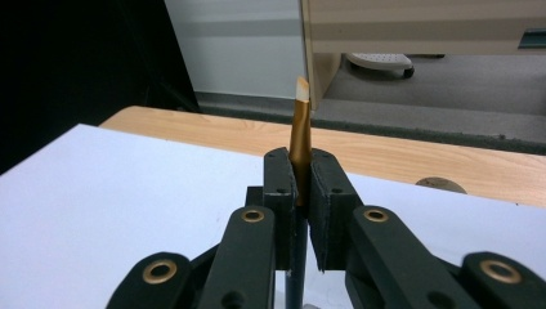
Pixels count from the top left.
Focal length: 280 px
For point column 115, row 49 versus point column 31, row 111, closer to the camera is point column 31, row 111.
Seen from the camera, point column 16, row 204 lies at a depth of 34.2 cm.
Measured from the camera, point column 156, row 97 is 148.1 cm away.
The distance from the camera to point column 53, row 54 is 110.1 cm.
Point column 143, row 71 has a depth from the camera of 143.0 cm.
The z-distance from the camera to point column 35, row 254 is 27.7 cm.
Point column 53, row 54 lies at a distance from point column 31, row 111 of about 23.9 cm.
